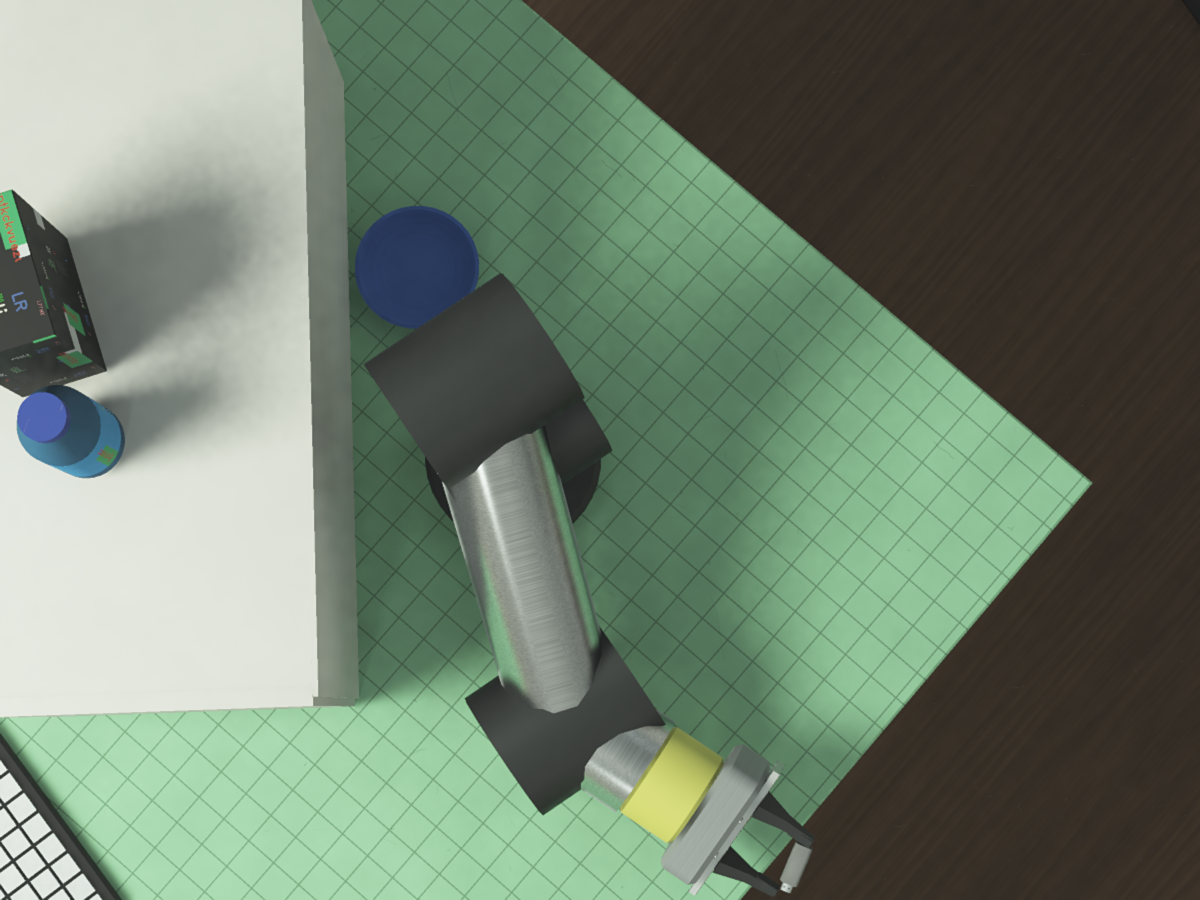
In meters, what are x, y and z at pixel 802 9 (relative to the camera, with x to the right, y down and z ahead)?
(0.235, -0.512, 2.936)

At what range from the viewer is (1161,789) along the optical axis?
2845 millimetres

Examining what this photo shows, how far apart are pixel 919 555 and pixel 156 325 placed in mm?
632

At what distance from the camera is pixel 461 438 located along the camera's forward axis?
1.667 m

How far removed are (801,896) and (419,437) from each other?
4.343ft

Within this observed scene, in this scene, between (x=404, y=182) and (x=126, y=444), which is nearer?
(x=126, y=444)

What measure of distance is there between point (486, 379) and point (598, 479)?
304mm

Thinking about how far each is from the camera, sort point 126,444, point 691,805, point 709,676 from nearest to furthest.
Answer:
point 126,444 → point 691,805 → point 709,676

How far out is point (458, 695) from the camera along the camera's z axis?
1.948 metres

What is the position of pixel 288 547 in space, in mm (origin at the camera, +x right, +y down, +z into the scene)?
(-206, 64, 1666)

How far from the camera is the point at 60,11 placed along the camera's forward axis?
1.703 meters

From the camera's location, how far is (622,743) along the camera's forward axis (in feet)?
5.965

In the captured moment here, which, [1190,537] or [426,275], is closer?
[426,275]

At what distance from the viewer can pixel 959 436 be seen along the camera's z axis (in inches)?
77.53

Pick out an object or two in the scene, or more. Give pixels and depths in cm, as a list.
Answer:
- bottle [70,431]: 155.4 cm

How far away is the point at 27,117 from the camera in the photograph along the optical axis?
1695mm

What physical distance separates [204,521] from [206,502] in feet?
0.041

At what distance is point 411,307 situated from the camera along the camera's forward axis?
1.974 meters
